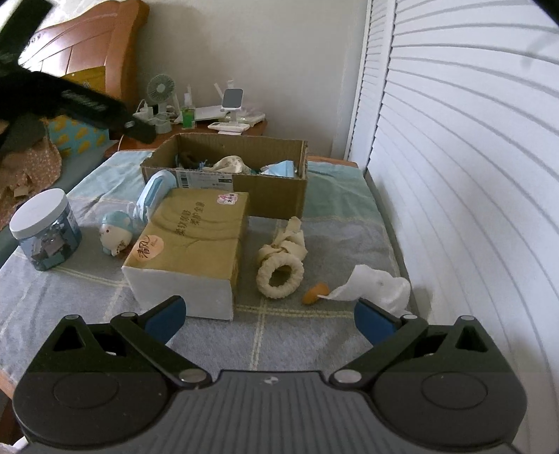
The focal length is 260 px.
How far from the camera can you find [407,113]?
0.34 meters

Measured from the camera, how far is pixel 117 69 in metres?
0.70

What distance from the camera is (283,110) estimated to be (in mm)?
968

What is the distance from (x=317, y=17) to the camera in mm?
728

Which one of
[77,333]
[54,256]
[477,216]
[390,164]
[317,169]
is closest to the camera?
[77,333]

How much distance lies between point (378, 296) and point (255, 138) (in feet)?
1.02

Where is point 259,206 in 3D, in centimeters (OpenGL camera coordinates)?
(-2.6, 2.6, -34.0)

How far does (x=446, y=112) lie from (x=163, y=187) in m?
0.33

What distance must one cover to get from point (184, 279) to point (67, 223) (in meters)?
0.22

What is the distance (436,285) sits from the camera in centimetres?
22.8

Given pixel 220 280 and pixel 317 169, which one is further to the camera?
pixel 317 169

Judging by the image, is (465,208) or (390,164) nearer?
(465,208)

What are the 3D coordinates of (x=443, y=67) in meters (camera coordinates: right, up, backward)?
(0.191, 0.188, -0.219)

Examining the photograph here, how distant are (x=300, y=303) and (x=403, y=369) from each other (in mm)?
195

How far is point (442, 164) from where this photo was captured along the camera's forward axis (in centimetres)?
24.1

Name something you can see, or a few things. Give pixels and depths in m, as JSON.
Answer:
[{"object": "cardboard box", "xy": [266, 194], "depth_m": 0.327}, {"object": "blanket", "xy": [294, 335], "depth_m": 0.218}]

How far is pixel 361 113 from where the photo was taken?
78.7 centimetres

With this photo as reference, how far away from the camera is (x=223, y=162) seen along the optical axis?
0.39 meters
